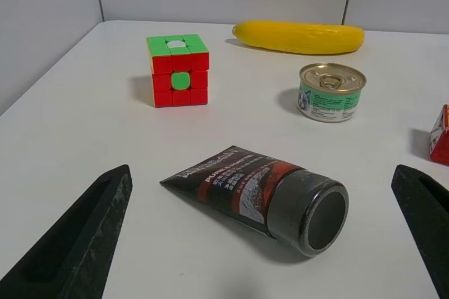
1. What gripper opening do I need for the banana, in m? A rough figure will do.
I'd estimate 0.04 metres.
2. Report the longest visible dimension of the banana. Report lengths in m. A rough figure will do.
0.18 metres, roughly.
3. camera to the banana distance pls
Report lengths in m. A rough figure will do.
About 0.48 metres from the camera.
